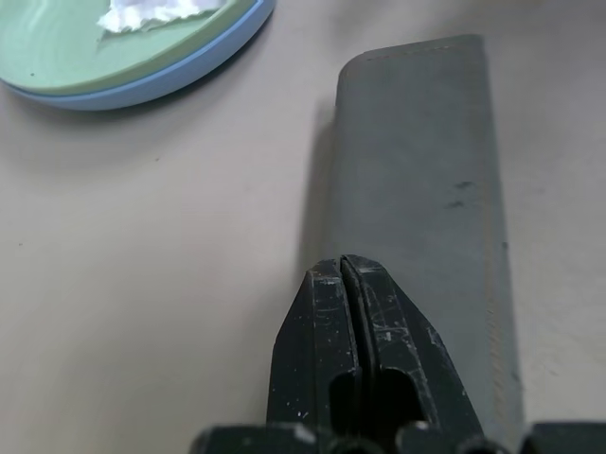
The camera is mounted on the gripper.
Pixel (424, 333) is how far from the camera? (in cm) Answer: 6.6cm
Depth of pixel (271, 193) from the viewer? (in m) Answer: 0.156m
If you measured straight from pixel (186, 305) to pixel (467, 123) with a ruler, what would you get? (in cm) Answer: 11.7cm
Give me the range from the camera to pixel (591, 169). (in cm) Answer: 13.2cm
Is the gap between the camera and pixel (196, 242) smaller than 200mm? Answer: yes
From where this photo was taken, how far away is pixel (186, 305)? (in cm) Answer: 14.0cm
